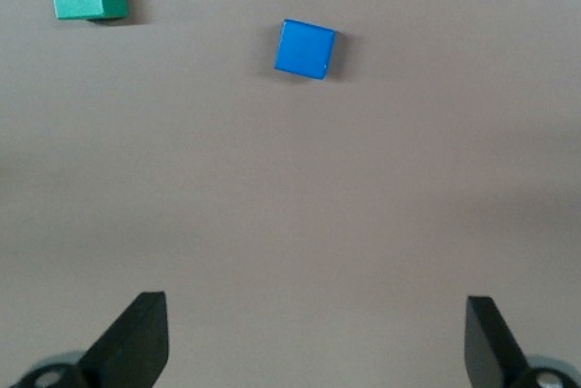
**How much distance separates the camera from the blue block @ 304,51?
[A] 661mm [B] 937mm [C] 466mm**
C

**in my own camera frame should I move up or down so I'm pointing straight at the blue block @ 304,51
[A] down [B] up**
B

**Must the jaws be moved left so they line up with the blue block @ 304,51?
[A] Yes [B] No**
A

